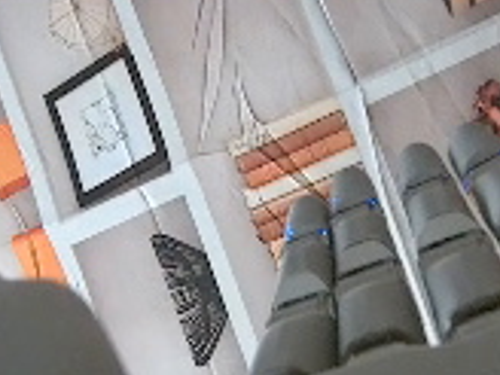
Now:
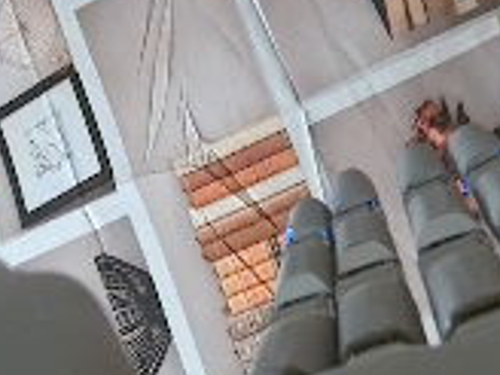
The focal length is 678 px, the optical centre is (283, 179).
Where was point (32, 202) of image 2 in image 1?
[88, 182]
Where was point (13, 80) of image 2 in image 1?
[68, 60]
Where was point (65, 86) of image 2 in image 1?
[119, 67]
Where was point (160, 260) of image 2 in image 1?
[214, 240]
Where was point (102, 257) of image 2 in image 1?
[158, 236]
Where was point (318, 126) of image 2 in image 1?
[376, 106]
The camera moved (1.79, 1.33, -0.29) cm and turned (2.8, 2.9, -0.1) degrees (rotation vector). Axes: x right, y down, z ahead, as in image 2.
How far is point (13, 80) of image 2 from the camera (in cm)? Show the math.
In image 1: (68, 60)
Lens distortion: small, but non-square pixels can throw off triangulation
Depth ≈ 61.5 cm
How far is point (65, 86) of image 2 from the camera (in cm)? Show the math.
In image 1: (119, 67)
Lens distortion: small, but non-square pixels can throw off triangulation
Depth ≈ 60.3 cm
